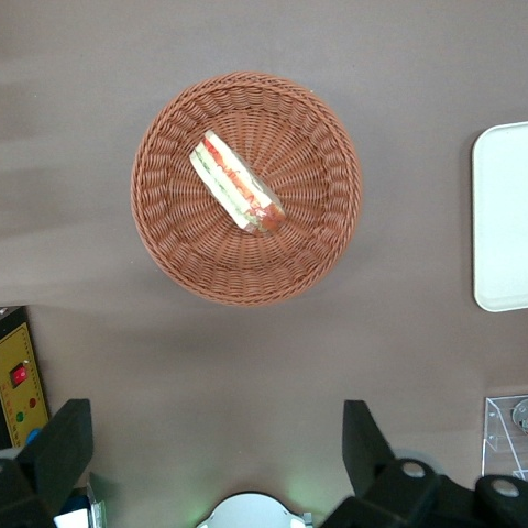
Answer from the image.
Horizontal side of the basket at (174, 235) where the fingertips appear: right
Going from the sandwich at (235, 182) to the basket at (174, 235) in camera left/right, up/down and forward/back terms: 89 millimeters to the left, 54 millimeters down and 101 millimeters forward.
